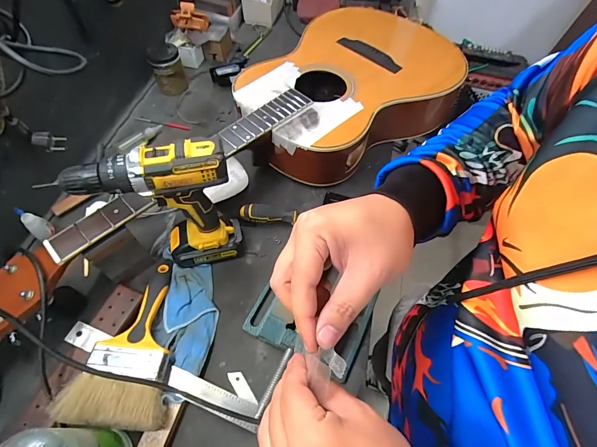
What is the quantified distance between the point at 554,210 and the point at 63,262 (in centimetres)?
51.3

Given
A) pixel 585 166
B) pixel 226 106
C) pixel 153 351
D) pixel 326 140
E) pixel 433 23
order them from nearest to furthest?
pixel 585 166 < pixel 153 351 < pixel 326 140 < pixel 226 106 < pixel 433 23

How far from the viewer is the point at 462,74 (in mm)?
663

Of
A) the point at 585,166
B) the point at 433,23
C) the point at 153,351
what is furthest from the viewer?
the point at 433,23

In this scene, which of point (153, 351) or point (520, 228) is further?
point (153, 351)

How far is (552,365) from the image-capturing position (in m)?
0.181

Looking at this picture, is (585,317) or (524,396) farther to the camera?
(524,396)

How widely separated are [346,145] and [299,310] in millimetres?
389

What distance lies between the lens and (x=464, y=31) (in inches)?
43.05

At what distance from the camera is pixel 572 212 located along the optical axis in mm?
196

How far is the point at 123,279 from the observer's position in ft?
1.714

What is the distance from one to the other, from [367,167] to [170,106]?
0.463 metres

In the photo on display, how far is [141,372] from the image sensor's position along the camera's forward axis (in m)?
0.423

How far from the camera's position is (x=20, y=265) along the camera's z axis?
16.97 inches

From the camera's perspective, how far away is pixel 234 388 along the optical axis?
1.495ft

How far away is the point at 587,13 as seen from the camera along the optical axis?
892mm

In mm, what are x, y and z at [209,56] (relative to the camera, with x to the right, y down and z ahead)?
(-228, -427, 849)

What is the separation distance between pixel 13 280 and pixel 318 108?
51.5 cm

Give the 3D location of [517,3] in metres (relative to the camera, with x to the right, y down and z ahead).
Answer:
(0.665, -0.671, 1.009)

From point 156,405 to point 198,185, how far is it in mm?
276

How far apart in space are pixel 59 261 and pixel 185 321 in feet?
0.597

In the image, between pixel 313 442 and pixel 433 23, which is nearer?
pixel 313 442

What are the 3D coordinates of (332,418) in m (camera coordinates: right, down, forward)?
(0.019, 0.113, 0.192)
